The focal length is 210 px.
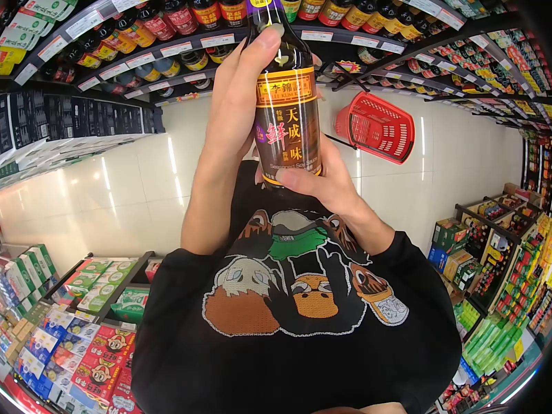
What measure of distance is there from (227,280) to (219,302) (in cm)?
3.4

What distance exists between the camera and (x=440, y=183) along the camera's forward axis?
1.433 metres

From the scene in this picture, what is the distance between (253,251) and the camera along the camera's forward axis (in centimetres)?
29.1

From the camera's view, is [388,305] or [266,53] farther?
[388,305]

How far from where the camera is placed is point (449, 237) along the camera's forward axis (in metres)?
1.390

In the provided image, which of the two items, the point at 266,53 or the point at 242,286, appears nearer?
the point at 266,53

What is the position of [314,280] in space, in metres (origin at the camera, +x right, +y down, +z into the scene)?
(0.047, 0.088, 0.243)

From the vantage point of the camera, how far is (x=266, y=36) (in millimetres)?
117

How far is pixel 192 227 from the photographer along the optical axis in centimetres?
28.4

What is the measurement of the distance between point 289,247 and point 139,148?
1.324 meters

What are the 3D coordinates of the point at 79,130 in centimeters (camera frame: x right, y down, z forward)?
(-67.6, -26.5, 46.0)

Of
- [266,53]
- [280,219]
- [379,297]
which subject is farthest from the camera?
[280,219]

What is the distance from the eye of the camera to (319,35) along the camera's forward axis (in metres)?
0.454

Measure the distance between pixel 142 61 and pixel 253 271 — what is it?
0.650 meters

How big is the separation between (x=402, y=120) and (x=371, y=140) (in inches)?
10.76

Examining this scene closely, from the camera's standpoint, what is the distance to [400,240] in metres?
0.335

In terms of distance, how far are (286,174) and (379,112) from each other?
1.167 meters

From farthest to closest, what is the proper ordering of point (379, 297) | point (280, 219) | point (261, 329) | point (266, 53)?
1. point (280, 219)
2. point (379, 297)
3. point (261, 329)
4. point (266, 53)

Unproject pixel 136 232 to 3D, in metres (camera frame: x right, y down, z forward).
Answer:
(-1.099, 0.209, 1.406)

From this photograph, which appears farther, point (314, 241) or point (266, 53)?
point (314, 241)

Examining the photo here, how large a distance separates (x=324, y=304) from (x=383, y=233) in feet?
0.552

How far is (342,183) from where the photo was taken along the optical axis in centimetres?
23.5

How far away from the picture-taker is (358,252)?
0.344 meters
